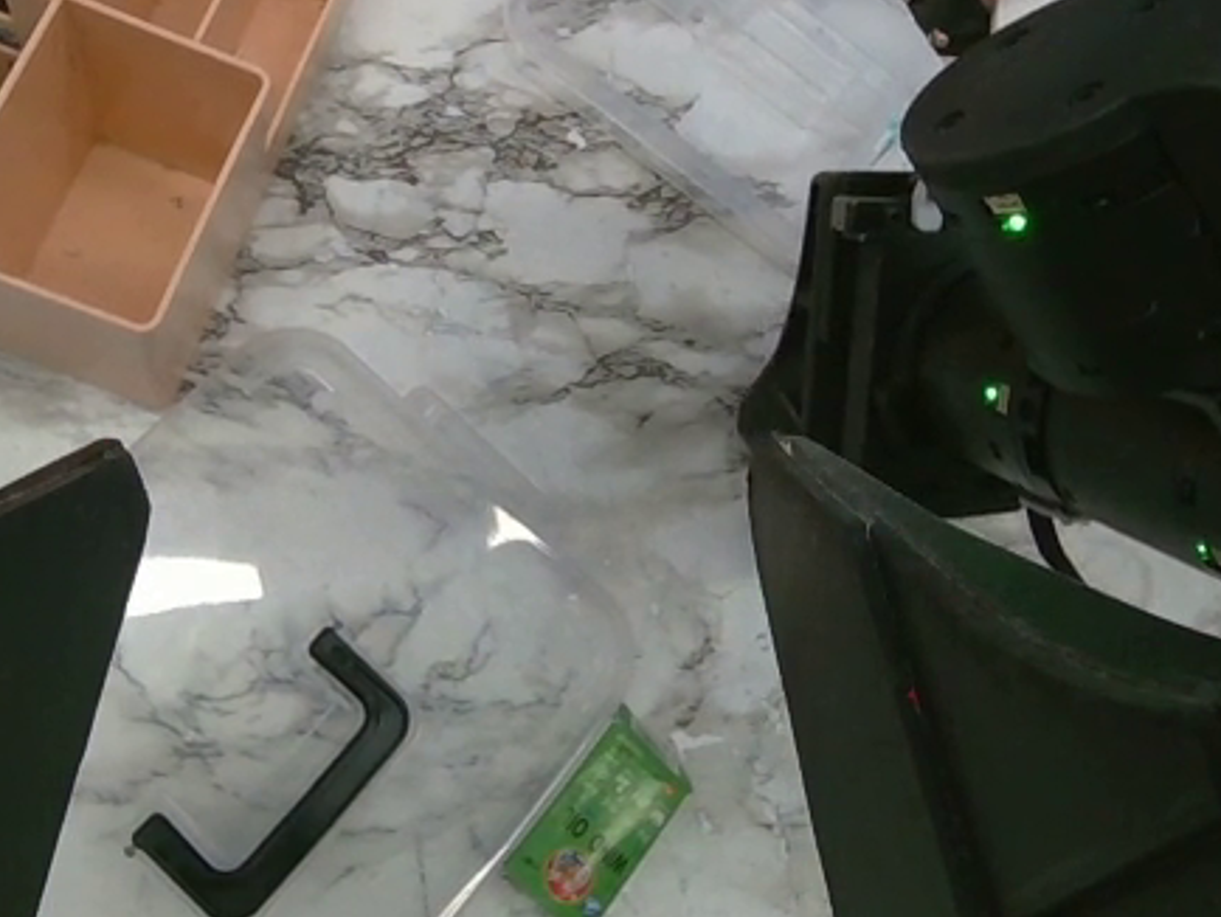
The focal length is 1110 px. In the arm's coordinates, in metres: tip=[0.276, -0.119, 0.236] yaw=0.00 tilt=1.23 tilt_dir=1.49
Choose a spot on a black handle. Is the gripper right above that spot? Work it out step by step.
Black handle: at (234, 898)
Spot straight below the gripper: (314, 613)
Gap right in the picture ≈ -0.020 m
Gap up in the picture ≈ -0.080 m
Picture right, in the arm's axes = (cos(yaw), sin(yaw)) = (cos(0.00), sin(0.00)) = (1.000, 0.000)
Picture up, in the arm's axes = (-sin(yaw), cos(yaw)) = (0.000, 1.000)
Move = gap right × picture right + gap up × picture up = -0.020 × (1.000, 0.000) + (-0.080) × (0.000, 1.000) = (-0.020, -0.080) m
Target = tip + move = (0.276, -0.119) + (-0.020, -0.080) = (0.256, -0.199) m
Distance to move = √((-0.020)² + (-0.080)²) = 0.082 m
Lined up (within 0.02 m)? 0.082 ≥ 0.02, so no
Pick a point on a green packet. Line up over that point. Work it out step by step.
Green packet: at (620, 800)
Spot straight below the gripper: (314, 613)
Gap right in the picture ≈ 0.094 m
Gap up in the picture ≈ -0.057 m
Picture right, in the arm's axes = (cos(yaw), sin(yaw)) = (cos(0.00), sin(0.00)) = (1.000, 0.000)
Picture up, in the arm's axes = (-sin(yaw), cos(yaw)) = (0.000, 1.000)
Move = gap right × picture right + gap up × picture up = 0.094 × (1.000, 0.000) + (-0.057) × (0.000, 1.000) = (0.094, -0.057) m
Target = tip + move = (0.276, -0.119) + (0.094, -0.057) = (0.370, -0.176) m
Distance to move = √(0.094² + (-0.057)²) = 0.110 m
Lined up before the move (within 0.02 m)? 0.110 ≥ 0.02, so no
